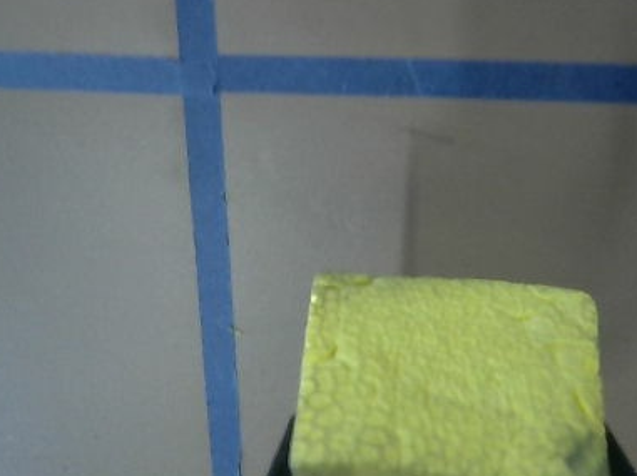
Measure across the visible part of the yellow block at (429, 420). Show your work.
True size ≈ 5.3 cm
Endpoints: (296, 420), (602, 420)
Size in pixels = 602 − 296 = 306 px
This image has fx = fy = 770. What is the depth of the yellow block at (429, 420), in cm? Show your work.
Distance from the camera = focal length × true size ÷ size in pixels = 770 × 5.3 ÷ 306 = 13.3 cm
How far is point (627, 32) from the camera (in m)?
0.177
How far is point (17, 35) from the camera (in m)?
0.193
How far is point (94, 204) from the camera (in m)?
0.208
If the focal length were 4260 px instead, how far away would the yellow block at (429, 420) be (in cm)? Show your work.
Distance from the camera = focal length × true size ÷ size in pixels = 4260 × 5.3 ÷ 306 = 73.8 cm
